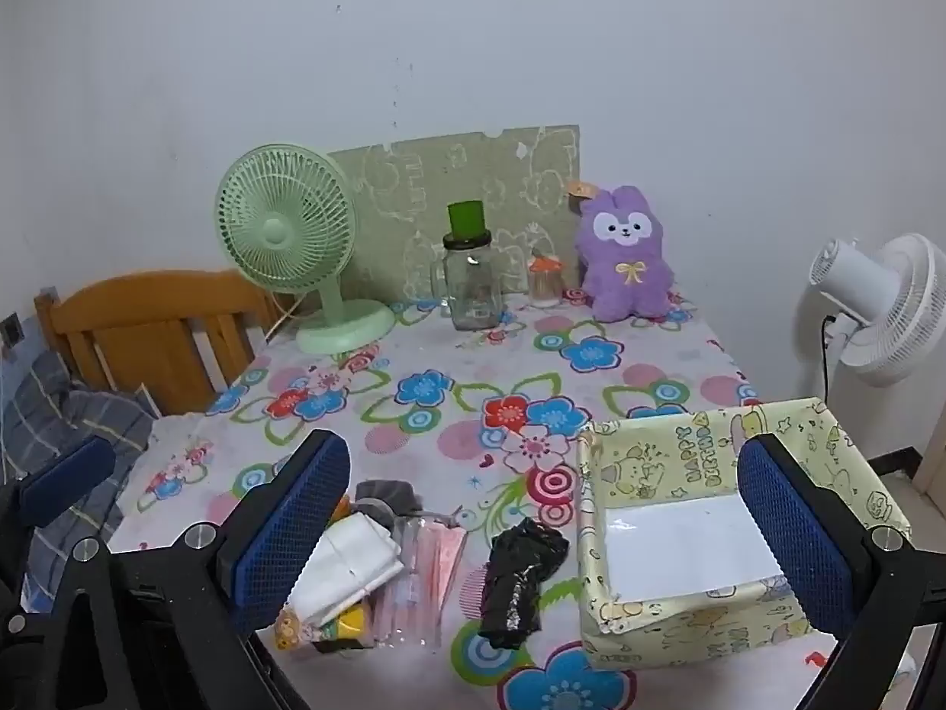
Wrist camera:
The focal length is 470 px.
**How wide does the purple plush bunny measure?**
12.1 cm

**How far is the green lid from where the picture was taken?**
66.5 cm

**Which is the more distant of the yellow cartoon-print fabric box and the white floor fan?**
the white floor fan

